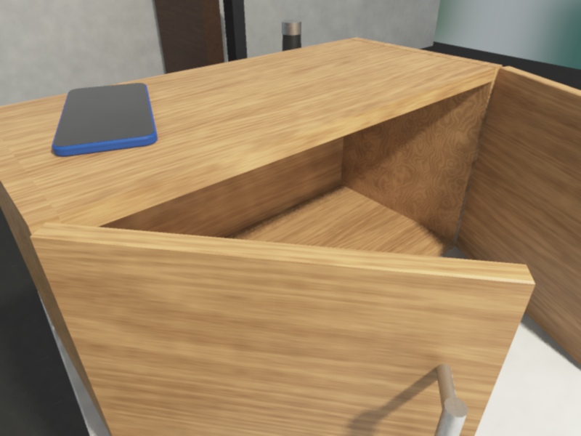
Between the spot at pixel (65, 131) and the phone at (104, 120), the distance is 33 mm.
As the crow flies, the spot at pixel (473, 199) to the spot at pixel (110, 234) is 521 mm.
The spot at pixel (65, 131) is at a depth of 335 mm.
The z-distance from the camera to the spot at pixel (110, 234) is 232 mm.
